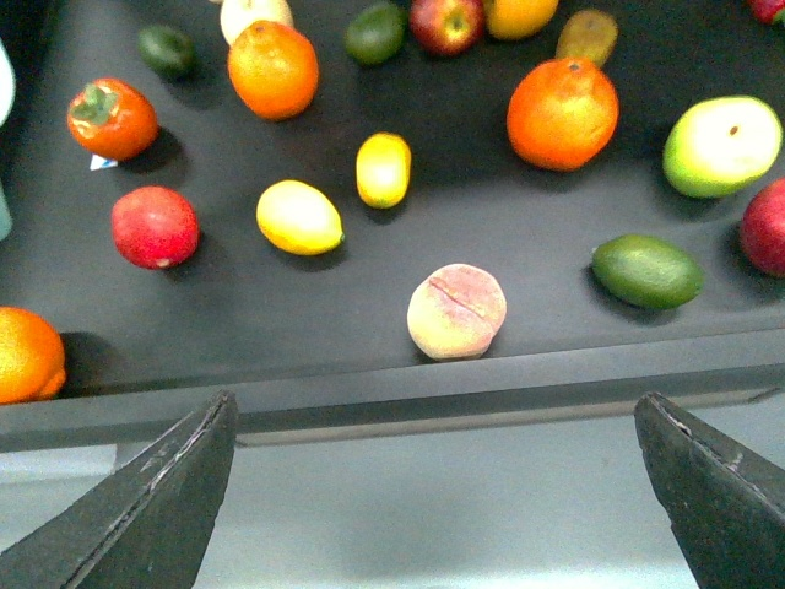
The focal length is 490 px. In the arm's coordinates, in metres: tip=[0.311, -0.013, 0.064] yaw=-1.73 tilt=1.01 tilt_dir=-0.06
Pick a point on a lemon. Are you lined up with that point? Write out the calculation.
Lemon: at (301, 217)
Where the gripper would land if it went straight down: (464, 515)
Offset right in the picture ≈ -0.134 m
Offset up in the picture ≈ 0.250 m
Picture right, in the arm's axes = (cos(yaw), sin(yaw)) = (cos(-1.73), sin(-1.73)) = (-0.159, -0.987)
Picture up, in the arm's axes = (-sin(yaw), cos(yaw)) = (0.987, -0.159)
Move = offset right × picture right + offset up × picture up = -0.134 × (-0.159, -0.987) + 0.250 × (0.987, -0.159) = (0.268, 0.093) m
Target = tip + move = (0.311, -0.013) + (0.268, 0.093) = (0.579, 0.080) m
Length of the move = √(0.268² + 0.093²) = 0.284 m
Lined up (within 0.02 m)? 0.284 ≥ 0.02, so no
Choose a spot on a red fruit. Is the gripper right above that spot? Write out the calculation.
Red fruit: at (155, 226)
Where the gripper would land if it went straight down: (464, 515)
Offset right in the picture ≈ -0.274 m
Offset up in the picture ≈ 0.246 m
Picture right, in the arm's axes = (cos(yaw), sin(yaw)) = (cos(-1.73), sin(-1.73)) = (-0.159, -0.987)
Picture up, in the arm's axes = (-sin(yaw), cos(yaw)) = (0.987, -0.159)
Move = offset right × picture right + offset up × picture up = -0.274 × (-0.159, -0.987) + 0.246 × (0.987, -0.159) = (0.286, 0.231) m
Target = tip + move = (0.311, -0.013) + (0.286, 0.231) = (0.597, 0.218) m
Length of the move = √(0.286² + 0.231²) = 0.368 m
Lined up (within 0.02 m)? 0.368 ≥ 0.02, so no
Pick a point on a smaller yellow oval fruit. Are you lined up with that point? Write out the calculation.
Smaller yellow oval fruit: at (383, 169)
Where the gripper would land if it went straight down: (464, 515)
Offset right in the picture ≈ -0.059 m
Offset up in the picture ≈ 0.304 m
Picture right, in the arm's axes = (cos(yaw), sin(yaw)) = (cos(-1.73), sin(-1.73)) = (-0.159, -0.987)
Picture up, in the arm's axes = (-sin(yaw), cos(yaw)) = (0.987, -0.159)
Move = offset right × picture right + offset up × picture up = -0.059 × (-0.159, -0.987) + 0.304 × (0.987, -0.159) = (0.309, 0.010) m
Target = tip + move = (0.311, -0.013) + (0.309, 0.010) = (0.620, -0.003) m
Length of the move = √(0.309² + 0.010²) = 0.309 m
Lined up (within 0.02 m)? 0.309 ≥ 0.02, so no
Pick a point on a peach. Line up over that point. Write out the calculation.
Peach: at (456, 313)
Where the gripper would land if it went straight down: (464, 515)
Offset right in the picture ≈ 0.004 m
Offset up in the picture ≈ 0.144 m
Picture right, in the arm's axes = (cos(yaw), sin(yaw)) = (cos(-1.73), sin(-1.73)) = (-0.159, -0.987)
Picture up, in the arm's axes = (-sin(yaw), cos(yaw)) = (0.987, -0.159)
Move = offset right × picture right + offset up × picture up = 0.004 × (-0.159, -0.987) + 0.144 × (0.987, -0.159) = (0.141, -0.027) m
Target = tip + move = (0.311, -0.013) + (0.141, -0.027) = (0.452, -0.040) m
Length of the move = √(0.141² + (-0.027)²) = 0.144 m
Lined up before moving (within 0.02 m)? 0.144 ≥ 0.02, so no
